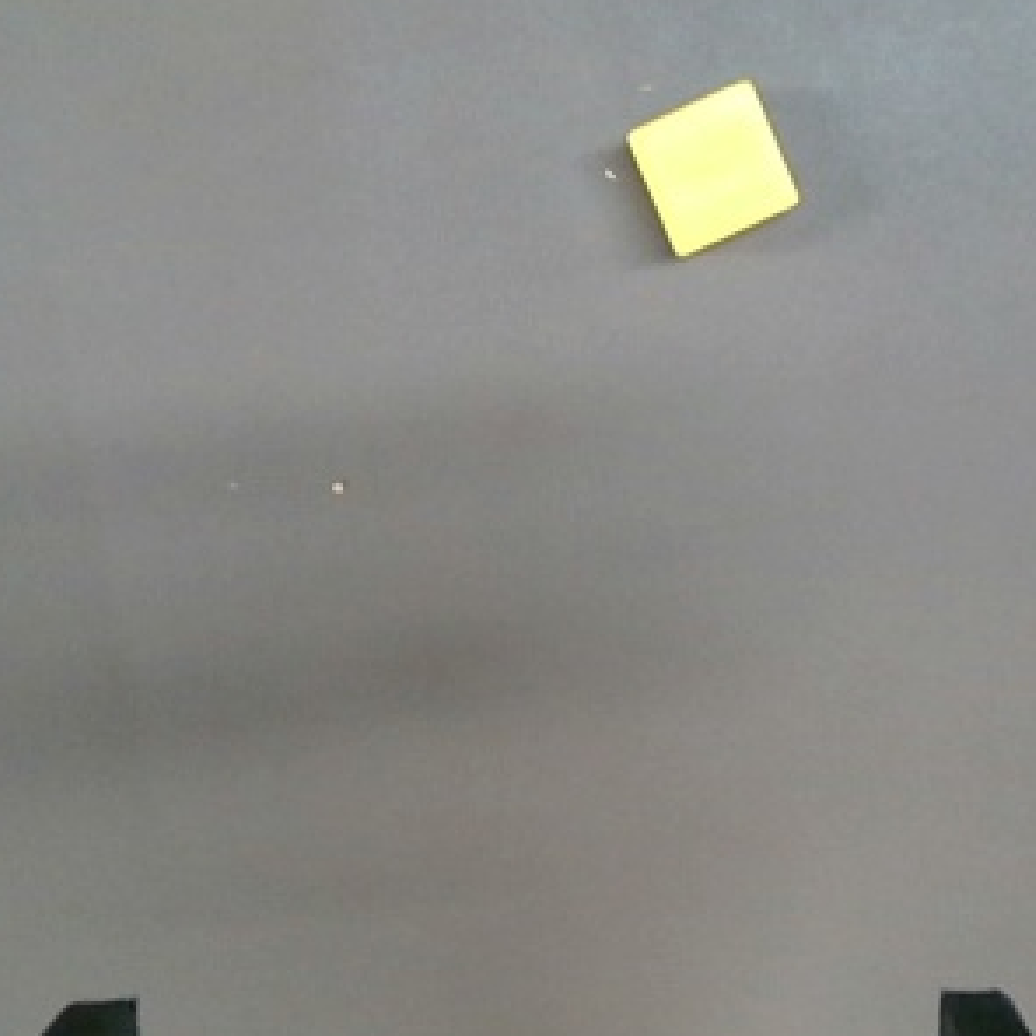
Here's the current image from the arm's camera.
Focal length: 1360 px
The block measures 4.8 centimetres across.
